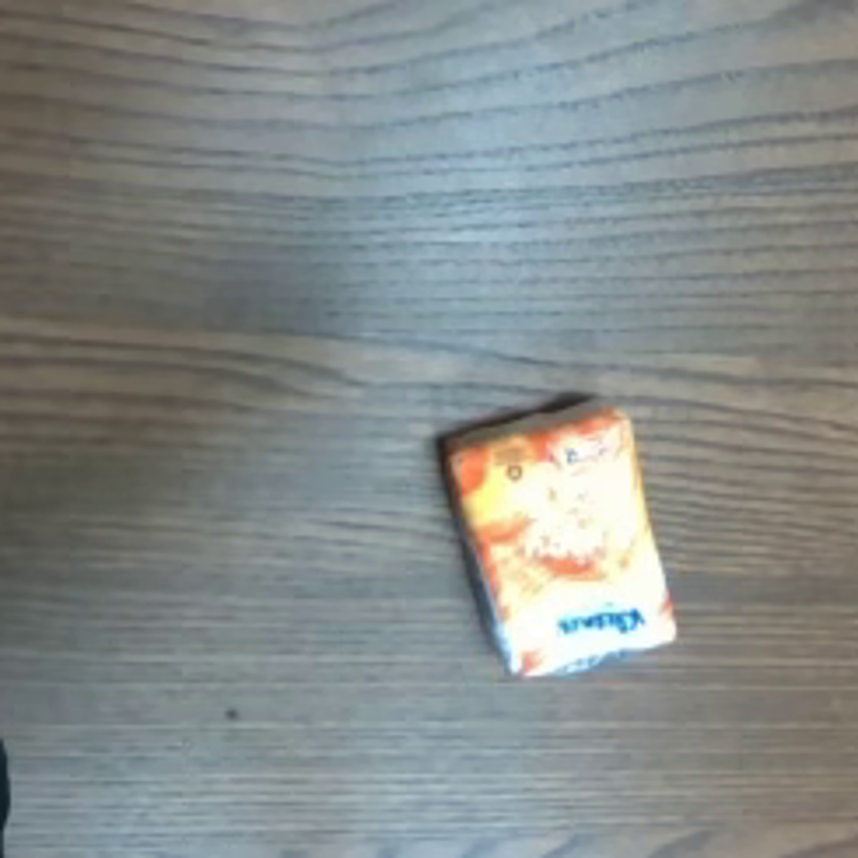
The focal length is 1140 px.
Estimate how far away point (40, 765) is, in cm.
33.2
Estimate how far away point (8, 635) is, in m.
0.324
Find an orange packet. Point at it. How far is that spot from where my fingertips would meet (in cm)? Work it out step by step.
Where the fingertips would meet: at (513, 770), depth ≈ 9.5 cm
Orange packet: at (544, 471), depth ≈ 32.5 cm
Ahead = object depth - fingertip depth = 32.5 - 9.5 = 23.0 cm
Right of the fingertips ≈ 0.7 cm
Down from the fingertips ≈ -0.4 cm
Total distance = sqrt(ahead^2 + right^2 + down^2) = sqrt(23.0^2 + 0.7^2 + (-0.4)^2) = 23.0 cm
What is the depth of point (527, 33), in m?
0.335
